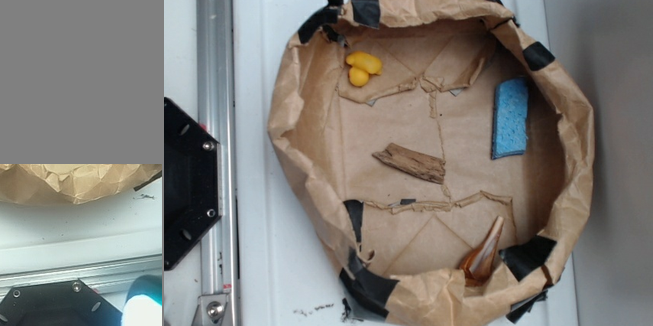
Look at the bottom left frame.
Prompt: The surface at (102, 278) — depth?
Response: 0.347 m

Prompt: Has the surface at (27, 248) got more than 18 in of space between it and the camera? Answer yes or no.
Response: No

